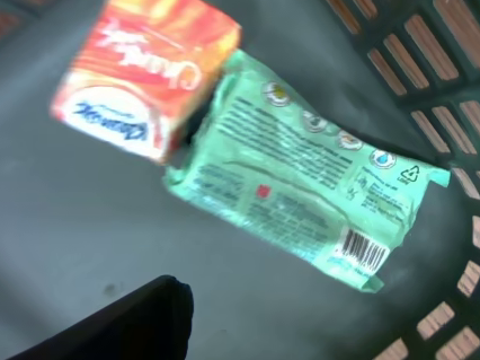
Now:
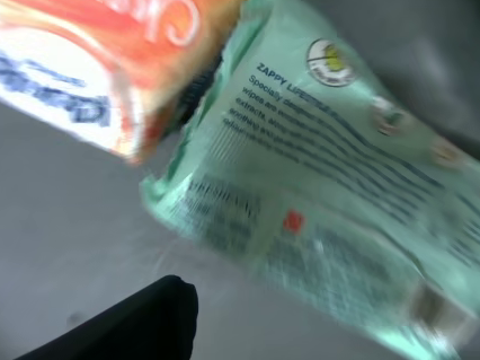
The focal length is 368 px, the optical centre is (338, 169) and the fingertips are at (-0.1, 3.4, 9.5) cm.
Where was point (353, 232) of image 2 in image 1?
[301, 196]
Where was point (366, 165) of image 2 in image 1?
[304, 152]
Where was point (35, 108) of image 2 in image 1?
[101, 133]
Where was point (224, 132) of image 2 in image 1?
[219, 137]
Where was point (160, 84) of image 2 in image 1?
[178, 112]
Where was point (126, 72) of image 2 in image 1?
[158, 108]
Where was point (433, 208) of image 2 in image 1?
[349, 177]
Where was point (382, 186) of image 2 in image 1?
[315, 165]
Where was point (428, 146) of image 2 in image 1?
[338, 136]
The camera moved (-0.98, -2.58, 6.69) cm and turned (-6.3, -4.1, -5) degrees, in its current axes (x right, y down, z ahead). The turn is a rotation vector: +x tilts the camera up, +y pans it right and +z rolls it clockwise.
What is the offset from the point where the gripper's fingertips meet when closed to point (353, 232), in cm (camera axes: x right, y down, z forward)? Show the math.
Same point in image 1: (301, 196)
Lens distortion: small
Corrected for the turn = (301, 196) rotated by (6.3, 4.1, 5) degrees = (327, 153)
Disparity in y = 153 - 232 = -79 px
Pixels from centre = 153 - 169 = -16 px
Depth = (focal length · move down - pixels from centre · move ahead) / disparity = (368 · (-2.58) - (-16) · 6.69) / (-79) = (-949.44 - (-107.04)) / (-79) = -842.4 / (-79) = 10.7 cm
Right of the camera = (x - centre x) · depth / focal length = (353 - 338) · 10.7 / 368 = 0.4 cm
Down from the camera = (y - centre y) · depth / focal length = (232 - 169) · 10.7 / 368 = 1.8 cm
Offset = (right, down, depth) - fingertips = (0.4, 1.8, 10.7) - (-0.1, 3.4, 9.5) = (0.5, -1.6, 1.2) cm
Would the fingertips close on that exact spot? no
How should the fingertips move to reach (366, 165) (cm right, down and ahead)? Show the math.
Same point in image 1: (304, 152)
Lens distortion: small
Corrected for the turn = (304, 152) rotated by (6.3, 4.1, 5) degrees = (334, 109)
Disparity in y = 109 - 165 = -56 px
Pixels from centre = 109 - 169 = -60 px
Depth = (focal length · move down - pixels from centre · move ahead) / disparity = (368 · (-2.58) - (-60) · 6.69) / (-56) = (-949.44 - (-401.4)) / (-56) = -548.04 / (-56) = 9.8 cm
Right of the camera = (x - centre x) · depth / focal length = (366 - 338) · 9.8 / 368 = 0.7 cm
Down from the camera = (y - centre y) · depth / focal length = (165 - 169) · 9.8 / 368 = -0.1 cm
Offset = (right, down, depth) - fingertips = (0.7, -0.1, 9.8) - (-0.1, 3.4, 9.5) = (0.8, -3.5, 0.3) cm
Would the fingertips close on that exact spot? no
